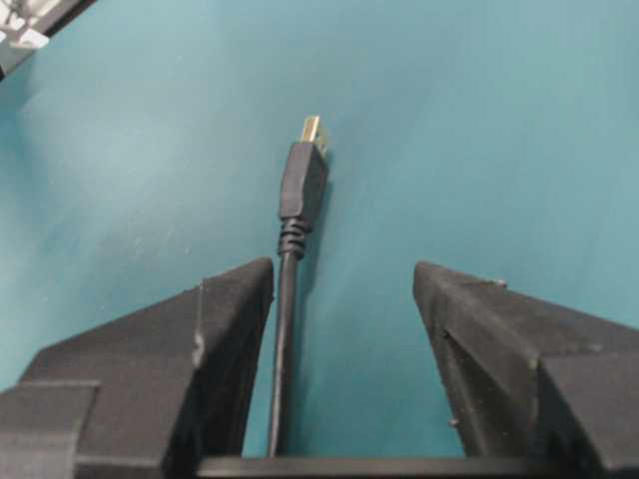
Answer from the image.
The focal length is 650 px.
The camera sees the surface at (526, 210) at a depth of 224 millimeters.
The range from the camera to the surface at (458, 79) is 247 millimeters.
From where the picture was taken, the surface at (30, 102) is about 215 millimeters away.
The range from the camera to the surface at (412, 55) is 249 millimeters.
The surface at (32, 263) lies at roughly 190 millimeters from the camera.
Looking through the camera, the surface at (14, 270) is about 188 millimeters away.
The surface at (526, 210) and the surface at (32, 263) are 160 millimeters apart.
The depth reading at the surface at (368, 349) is 193 millimeters.
